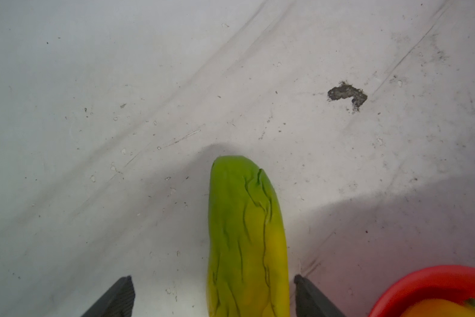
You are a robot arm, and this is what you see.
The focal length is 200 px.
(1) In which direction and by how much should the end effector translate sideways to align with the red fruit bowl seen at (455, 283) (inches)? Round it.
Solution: Right by 5 inches
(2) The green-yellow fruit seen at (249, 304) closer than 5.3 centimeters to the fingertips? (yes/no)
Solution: Yes
